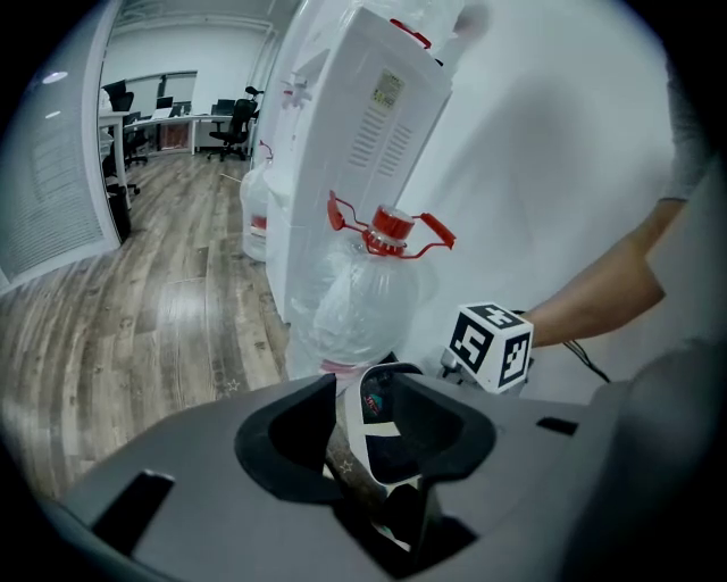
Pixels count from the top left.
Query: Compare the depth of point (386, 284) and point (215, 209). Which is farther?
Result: Point (215, 209)
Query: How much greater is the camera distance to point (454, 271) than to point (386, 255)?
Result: 10.5cm
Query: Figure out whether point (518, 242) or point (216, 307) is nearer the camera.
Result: Point (518, 242)
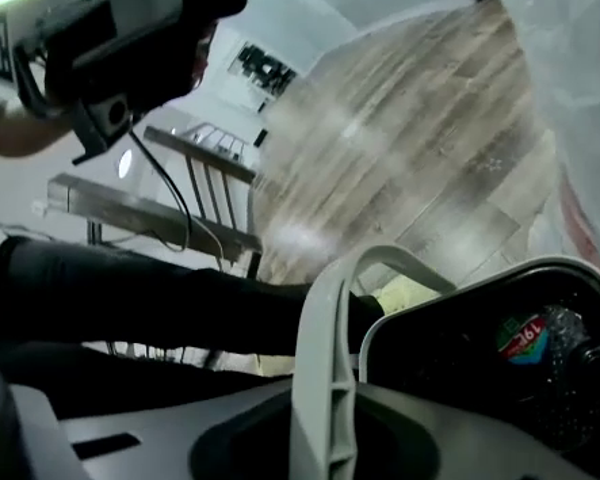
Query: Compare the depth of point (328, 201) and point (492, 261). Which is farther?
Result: Point (328, 201)
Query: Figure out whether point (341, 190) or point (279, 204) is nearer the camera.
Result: Point (341, 190)
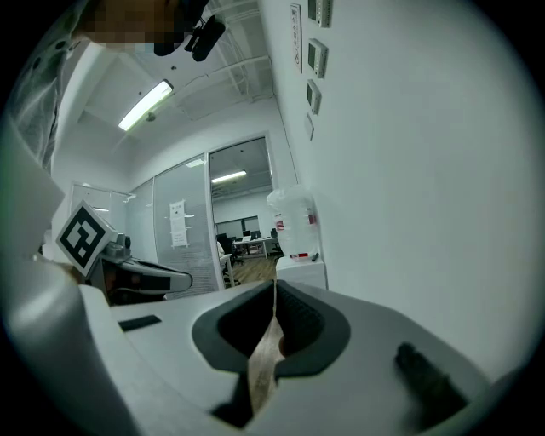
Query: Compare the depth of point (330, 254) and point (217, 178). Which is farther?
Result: Point (217, 178)
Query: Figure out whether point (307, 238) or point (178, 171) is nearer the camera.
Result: Point (307, 238)
